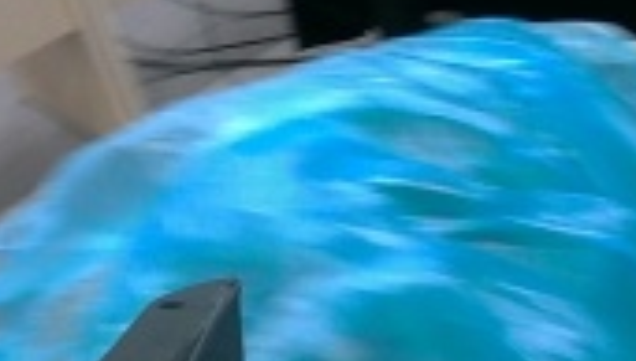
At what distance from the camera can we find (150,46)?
7.038 feet

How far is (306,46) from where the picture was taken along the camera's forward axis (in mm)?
1758

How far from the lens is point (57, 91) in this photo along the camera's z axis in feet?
6.34

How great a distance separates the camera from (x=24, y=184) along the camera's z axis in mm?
1847

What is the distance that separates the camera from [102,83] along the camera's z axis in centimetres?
172.2

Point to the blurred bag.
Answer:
(440,321)

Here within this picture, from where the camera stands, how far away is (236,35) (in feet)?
6.90
